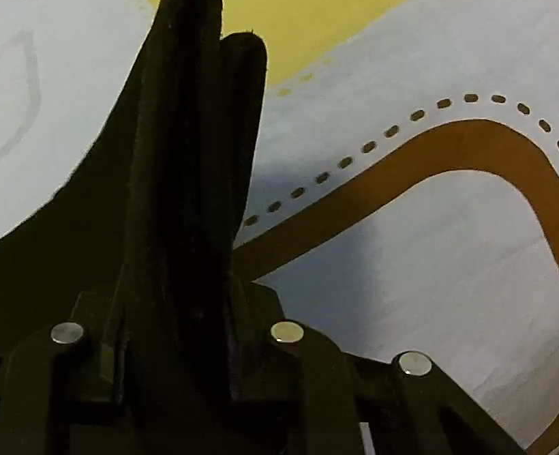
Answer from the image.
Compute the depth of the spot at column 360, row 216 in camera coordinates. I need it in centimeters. 16.2 centimeters.
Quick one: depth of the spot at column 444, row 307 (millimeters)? 143 millimeters.
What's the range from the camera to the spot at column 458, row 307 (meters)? 0.141 meters.
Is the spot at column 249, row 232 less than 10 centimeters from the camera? No.
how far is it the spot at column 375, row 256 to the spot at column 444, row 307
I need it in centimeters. 3.4 centimeters.
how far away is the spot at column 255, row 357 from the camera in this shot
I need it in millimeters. 78 millimeters.
